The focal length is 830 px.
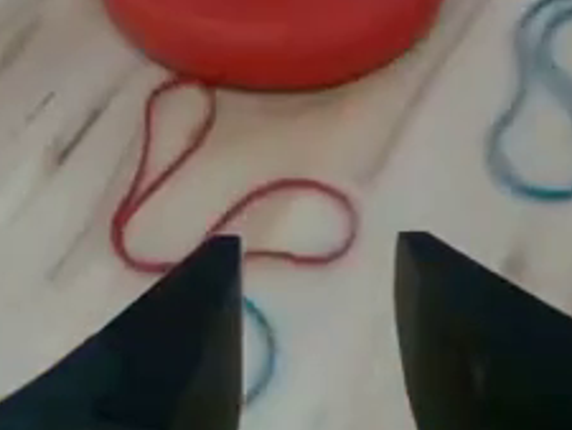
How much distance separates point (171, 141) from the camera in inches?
11.73

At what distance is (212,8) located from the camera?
0.966 feet

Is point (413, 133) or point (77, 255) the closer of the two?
point (77, 255)

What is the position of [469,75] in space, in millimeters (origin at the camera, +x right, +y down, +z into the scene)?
(69, -54, 313)

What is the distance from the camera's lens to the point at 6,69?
31.2 cm

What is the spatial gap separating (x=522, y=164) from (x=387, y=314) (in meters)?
0.076

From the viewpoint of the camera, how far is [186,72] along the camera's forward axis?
0.309 m

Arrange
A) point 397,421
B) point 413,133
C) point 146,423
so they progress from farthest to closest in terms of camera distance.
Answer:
point 413,133
point 397,421
point 146,423

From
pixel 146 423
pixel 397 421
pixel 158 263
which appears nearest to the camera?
pixel 146 423

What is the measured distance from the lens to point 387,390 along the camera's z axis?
0.844 ft

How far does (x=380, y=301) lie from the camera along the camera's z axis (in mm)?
271

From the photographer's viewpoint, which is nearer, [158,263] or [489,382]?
[489,382]

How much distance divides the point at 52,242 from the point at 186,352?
0.217 m

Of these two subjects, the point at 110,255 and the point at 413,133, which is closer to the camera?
the point at 110,255

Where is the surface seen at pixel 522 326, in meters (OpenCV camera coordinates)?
(0.022, 0.010, 0.079)

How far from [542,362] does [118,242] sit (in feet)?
0.723

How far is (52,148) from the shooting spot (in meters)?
0.295

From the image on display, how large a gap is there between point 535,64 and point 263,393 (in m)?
0.163

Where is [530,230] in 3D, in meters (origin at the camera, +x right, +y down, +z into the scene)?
(0.082, 0.004, 0.283)

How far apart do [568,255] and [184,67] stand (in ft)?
0.494

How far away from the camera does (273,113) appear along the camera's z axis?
0.997ft

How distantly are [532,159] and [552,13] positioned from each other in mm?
71

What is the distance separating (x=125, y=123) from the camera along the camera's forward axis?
301 millimetres
